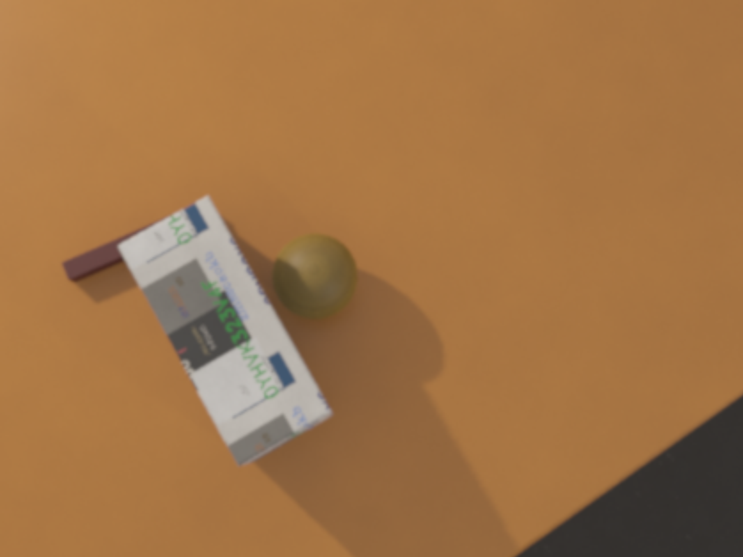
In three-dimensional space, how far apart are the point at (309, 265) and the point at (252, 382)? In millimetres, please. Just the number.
63
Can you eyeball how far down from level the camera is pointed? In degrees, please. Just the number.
81
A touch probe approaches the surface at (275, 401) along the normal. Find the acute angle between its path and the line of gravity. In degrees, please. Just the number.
0
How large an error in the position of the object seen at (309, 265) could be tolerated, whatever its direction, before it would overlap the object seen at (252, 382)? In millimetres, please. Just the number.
5
